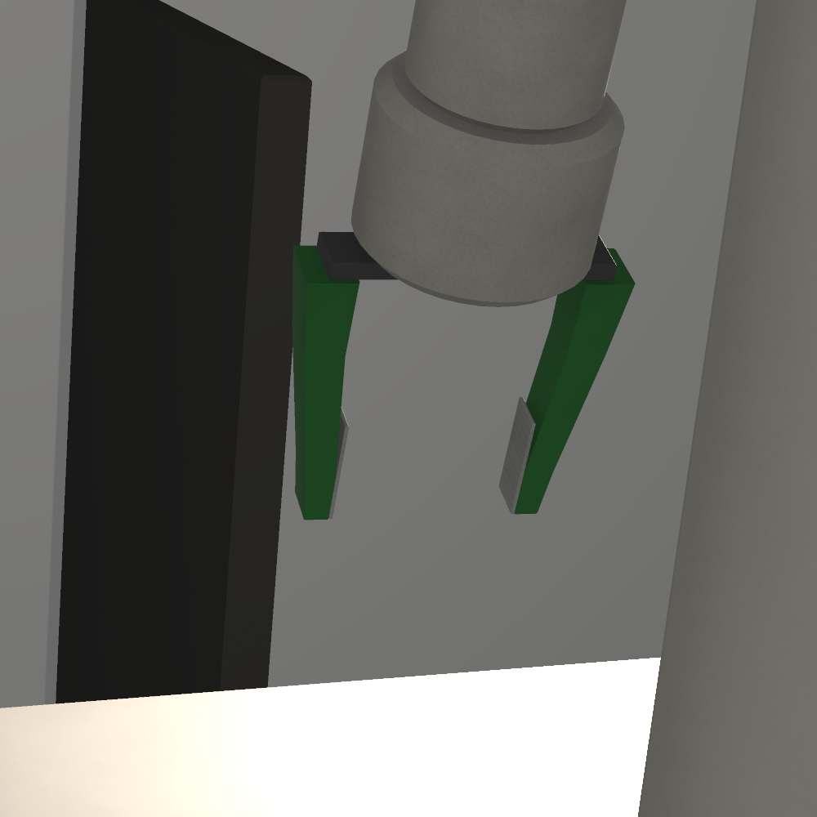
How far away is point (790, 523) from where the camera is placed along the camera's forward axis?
278mm

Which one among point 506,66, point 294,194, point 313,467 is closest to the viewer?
point 506,66

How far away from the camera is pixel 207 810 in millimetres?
1016

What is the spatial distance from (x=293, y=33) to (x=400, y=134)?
7.663 ft

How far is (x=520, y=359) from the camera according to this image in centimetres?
316.4

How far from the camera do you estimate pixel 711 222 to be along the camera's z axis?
321.0 cm

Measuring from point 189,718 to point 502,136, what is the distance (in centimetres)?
57.6

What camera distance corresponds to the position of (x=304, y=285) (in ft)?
2.089

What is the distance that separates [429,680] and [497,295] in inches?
23.15

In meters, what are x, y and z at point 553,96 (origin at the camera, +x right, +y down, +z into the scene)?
(0.039, -0.084, 0.594)

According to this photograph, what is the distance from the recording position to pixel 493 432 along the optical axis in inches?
125.37

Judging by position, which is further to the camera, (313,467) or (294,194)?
(294,194)

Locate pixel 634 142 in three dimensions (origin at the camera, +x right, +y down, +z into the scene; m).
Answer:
(0.320, -0.377, 3.126)

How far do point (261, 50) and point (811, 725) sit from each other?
8.751 ft

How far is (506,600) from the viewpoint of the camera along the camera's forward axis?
10.754 feet

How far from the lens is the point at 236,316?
215.7 cm

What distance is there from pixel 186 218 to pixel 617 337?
3.449ft

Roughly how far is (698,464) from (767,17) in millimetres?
60

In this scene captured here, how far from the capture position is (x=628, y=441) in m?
3.271

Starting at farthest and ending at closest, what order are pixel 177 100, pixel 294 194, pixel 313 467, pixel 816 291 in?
pixel 177 100, pixel 294 194, pixel 313 467, pixel 816 291

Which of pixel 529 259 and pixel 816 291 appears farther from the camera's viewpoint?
pixel 529 259

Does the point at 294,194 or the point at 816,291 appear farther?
the point at 294,194

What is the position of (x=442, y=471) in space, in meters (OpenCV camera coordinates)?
(0.049, 0.090, 3.173)
